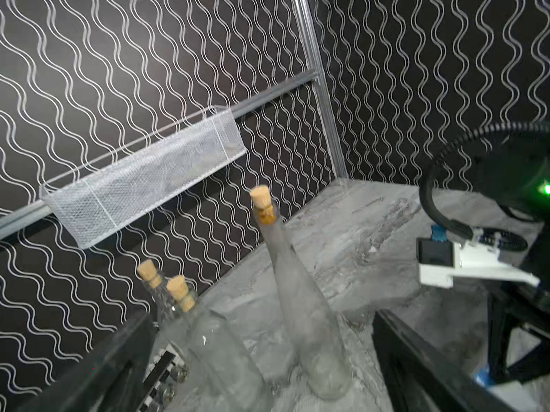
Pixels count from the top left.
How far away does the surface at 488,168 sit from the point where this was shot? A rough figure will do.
The z-distance from the camera to the surface at 488,168 is 0.23 m.
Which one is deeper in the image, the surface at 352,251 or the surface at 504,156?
From the camera's viewpoint, the farther of the surface at 504,156 and the surface at 352,251 is the surface at 352,251.
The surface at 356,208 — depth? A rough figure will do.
The estimated depth of the surface at 356,208 from the camera is 0.75 m.
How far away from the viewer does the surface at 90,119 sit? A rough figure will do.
Along the camera's viewing axis, the surface at 90,119 is 0.48 m out.
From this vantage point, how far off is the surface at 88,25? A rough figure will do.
Along the camera's viewing axis, the surface at 88,25 is 0.45 m out.
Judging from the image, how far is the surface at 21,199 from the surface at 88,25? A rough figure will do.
The surface at 21,199 and the surface at 88,25 are 0.36 m apart.
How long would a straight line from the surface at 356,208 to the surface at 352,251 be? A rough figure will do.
As the crow flies, the surface at 356,208 to the surface at 352,251 is 0.19 m.
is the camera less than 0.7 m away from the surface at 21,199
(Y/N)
Y
